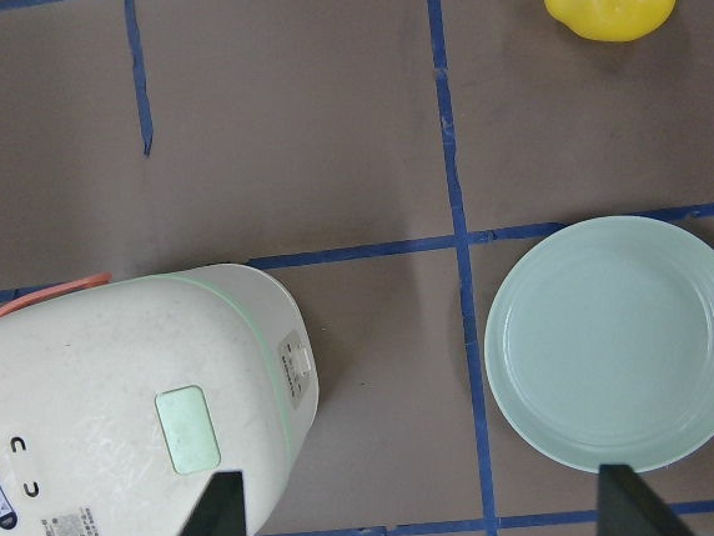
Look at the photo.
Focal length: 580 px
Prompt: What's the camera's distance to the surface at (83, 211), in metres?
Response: 0.498m

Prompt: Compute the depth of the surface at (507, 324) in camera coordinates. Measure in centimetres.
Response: 45.1cm

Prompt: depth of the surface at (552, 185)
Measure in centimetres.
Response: 45.2cm

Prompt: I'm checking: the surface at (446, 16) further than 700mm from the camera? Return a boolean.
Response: false

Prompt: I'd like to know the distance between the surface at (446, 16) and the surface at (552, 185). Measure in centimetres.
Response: 15.7cm

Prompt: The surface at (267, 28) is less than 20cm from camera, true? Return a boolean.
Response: false

